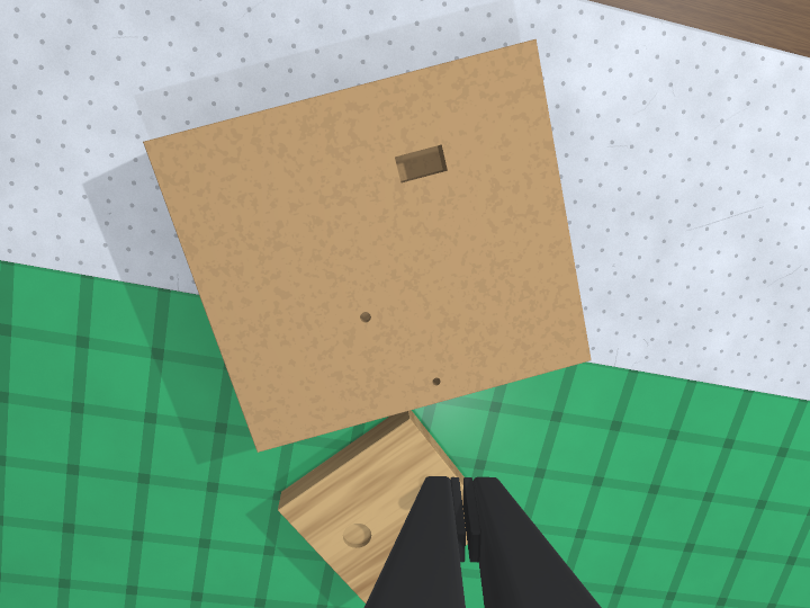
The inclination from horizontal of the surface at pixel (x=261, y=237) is 0 deg.
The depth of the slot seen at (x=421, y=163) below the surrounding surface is 0.6 inches.
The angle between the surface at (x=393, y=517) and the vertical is 90 deg.
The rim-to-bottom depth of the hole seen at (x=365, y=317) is 0.2 inches.
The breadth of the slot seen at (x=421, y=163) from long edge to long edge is 0.5 inches.
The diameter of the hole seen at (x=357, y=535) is 0.7 inches.
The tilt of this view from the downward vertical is 16 deg.
